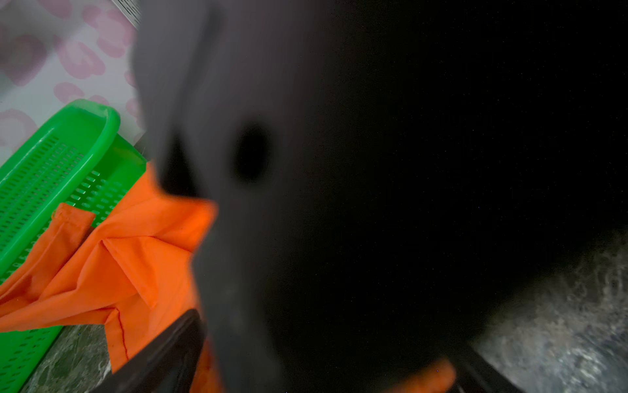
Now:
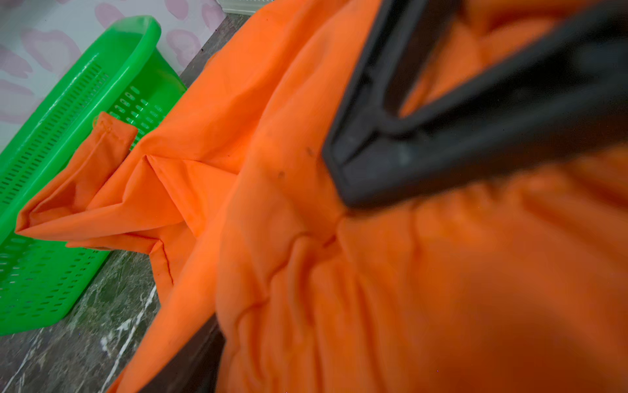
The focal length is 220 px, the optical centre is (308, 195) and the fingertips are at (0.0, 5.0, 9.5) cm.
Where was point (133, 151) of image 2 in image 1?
[89, 237]
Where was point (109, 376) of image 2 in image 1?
out of view
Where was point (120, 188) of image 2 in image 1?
[75, 274]
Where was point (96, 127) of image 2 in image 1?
[55, 219]
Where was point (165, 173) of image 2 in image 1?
[120, 253]
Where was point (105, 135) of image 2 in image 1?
[63, 226]
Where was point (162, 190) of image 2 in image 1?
[116, 268]
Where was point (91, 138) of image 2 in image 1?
[49, 231]
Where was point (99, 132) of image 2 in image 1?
[58, 224]
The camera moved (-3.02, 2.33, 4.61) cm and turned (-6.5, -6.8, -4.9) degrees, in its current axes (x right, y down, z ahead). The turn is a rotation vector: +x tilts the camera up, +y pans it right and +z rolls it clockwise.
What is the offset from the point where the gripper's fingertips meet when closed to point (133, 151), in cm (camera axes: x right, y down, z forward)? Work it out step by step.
Match in image 1: (89, 237)
Lens distortion: small, but non-square pixels can throw off triangulation
Depth: about 17.2 cm
Right of the camera: about -13.7 cm
Down from the camera: about -3.2 cm
Offset = (right, down, depth) - fingertips = (-13.7, -3.2, 17.2) - (0.0, 5.0, 9.5) = (-13.7, -8.2, 7.7) cm
Between the fingers? no
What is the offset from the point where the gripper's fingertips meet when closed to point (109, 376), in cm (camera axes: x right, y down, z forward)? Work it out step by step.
Match in image 1: out of view, so can't triangulate
Depth: about 19.6 cm
Right of the camera: about -17.8 cm
Down from the camera: about 15.2 cm
Offset = (right, down, depth) - fingertips = (-17.8, 15.2, 19.6) - (0.0, 5.0, 9.5) = (-17.8, 10.2, 10.1) cm
Between the fingers? no
